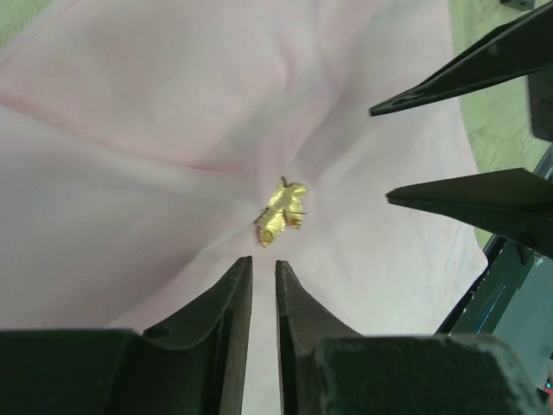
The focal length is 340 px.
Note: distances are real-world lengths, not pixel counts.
| point 138,90 to point 12,198 dist | 7 centimeters |
| farther from viewpoint the brooch vs point 354,195 | point 354,195 |
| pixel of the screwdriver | not visible |
| the garment near 130,130 z-depth | 16 centimeters |
